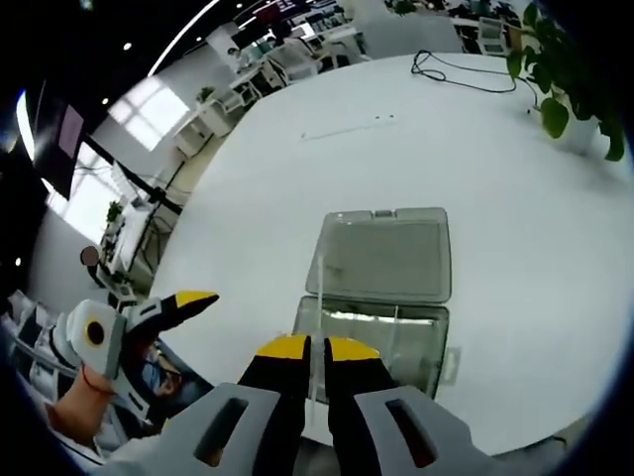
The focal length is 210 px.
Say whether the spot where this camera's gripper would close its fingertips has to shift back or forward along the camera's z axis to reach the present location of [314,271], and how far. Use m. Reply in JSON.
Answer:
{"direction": "forward", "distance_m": 0.128}

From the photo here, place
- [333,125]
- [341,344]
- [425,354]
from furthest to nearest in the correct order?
1. [333,125]
2. [425,354]
3. [341,344]

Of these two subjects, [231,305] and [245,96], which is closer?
[231,305]

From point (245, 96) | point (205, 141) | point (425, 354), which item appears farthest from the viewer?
point (205, 141)

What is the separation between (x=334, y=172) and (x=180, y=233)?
0.521 meters

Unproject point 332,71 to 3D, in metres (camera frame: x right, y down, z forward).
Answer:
(0.065, -0.772, 0.716)

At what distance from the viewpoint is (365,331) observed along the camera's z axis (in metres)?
0.223

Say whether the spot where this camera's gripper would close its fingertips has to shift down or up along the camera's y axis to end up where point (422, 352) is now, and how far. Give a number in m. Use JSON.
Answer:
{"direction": "down", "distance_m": 0.056}

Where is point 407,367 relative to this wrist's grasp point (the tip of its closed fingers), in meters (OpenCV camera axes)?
(0.092, 0.072, 0.057)

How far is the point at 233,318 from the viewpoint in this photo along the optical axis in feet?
1.047

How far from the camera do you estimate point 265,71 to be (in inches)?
111.42

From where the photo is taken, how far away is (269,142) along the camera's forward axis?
55.9cm

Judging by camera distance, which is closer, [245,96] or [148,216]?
[148,216]

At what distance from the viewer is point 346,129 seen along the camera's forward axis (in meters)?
0.425

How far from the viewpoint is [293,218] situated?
36.1 cm

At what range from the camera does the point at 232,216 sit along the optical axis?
0.457 meters

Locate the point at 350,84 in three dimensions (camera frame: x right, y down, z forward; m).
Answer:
(0.109, -0.533, 0.557)

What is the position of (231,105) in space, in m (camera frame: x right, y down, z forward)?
(-1.400, -2.216, 2.657)

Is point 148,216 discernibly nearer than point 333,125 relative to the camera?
No

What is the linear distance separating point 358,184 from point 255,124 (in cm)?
62.9

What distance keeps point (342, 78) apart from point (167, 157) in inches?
184.00

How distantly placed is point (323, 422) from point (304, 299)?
0.163 metres

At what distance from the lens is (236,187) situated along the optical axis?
1.685 ft

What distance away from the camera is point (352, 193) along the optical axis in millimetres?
328

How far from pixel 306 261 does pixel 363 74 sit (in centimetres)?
71.4

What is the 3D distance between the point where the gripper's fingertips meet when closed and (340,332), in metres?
0.122

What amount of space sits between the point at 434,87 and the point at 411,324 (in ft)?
1.865
